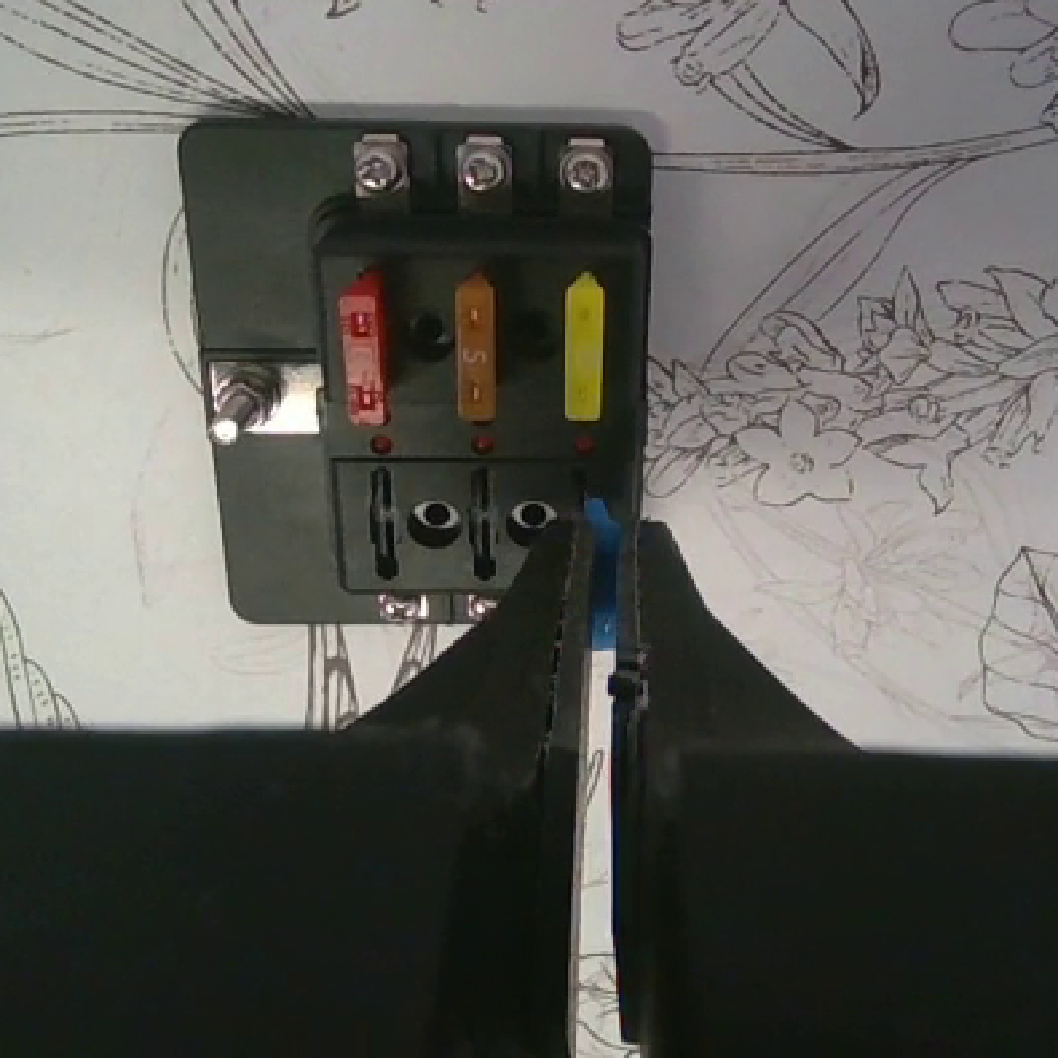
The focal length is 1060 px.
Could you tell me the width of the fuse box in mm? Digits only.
71
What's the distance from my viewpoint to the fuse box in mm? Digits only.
147
